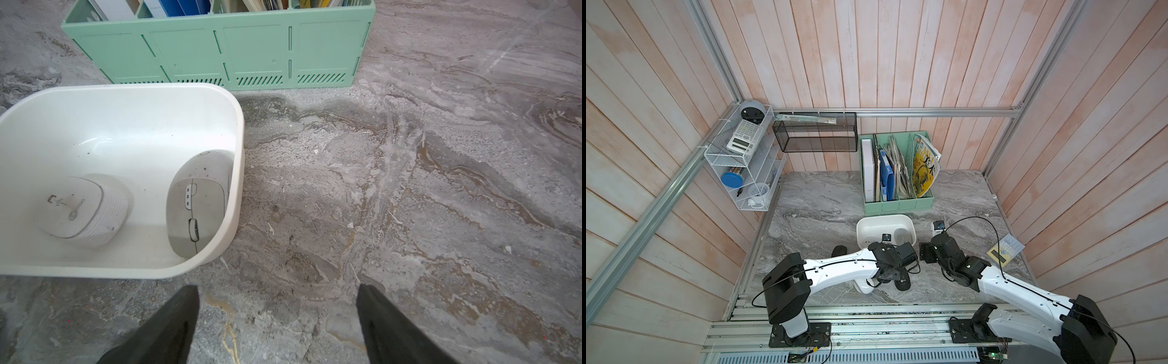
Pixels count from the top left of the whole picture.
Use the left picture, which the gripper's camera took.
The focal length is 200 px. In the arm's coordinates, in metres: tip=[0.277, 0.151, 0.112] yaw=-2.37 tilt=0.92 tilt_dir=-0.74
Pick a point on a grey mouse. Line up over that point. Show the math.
Grey mouse: at (199, 204)
Going straight down, the gripper lands at: (294, 292)
Gap right in the image ~ -0.083 m
Gap up in the image ~ 0.065 m
Image right, in the arm's axes = (cos(yaw), sin(yaw)) = (cos(-2.37), sin(-2.37)) = (-0.717, -0.697)
Image up, in the arm's axes = (-sin(yaw), cos(yaw)) = (0.697, -0.717)
Move = gap right * image right + gap up * image up = -0.083 * (-0.717, -0.697) + 0.065 * (0.697, -0.717) = (0.105, 0.011) m
New position = tip + move = (0.277, 0.151) + (0.105, 0.011) = (0.382, 0.162) m
Length of the move = sqrt(0.105**2 + 0.011**2) = 0.106 m
Lined up before the move (within 0.02 m)? 0.106 >= 0.02, so no
